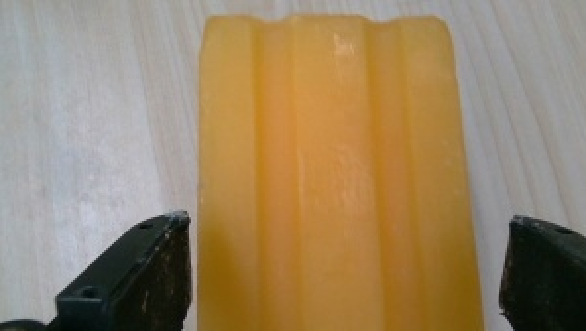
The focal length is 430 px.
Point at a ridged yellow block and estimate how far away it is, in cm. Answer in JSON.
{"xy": [341, 330], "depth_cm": 10.5}
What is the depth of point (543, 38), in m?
0.218
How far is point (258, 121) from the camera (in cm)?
11.7
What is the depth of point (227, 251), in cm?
11.1
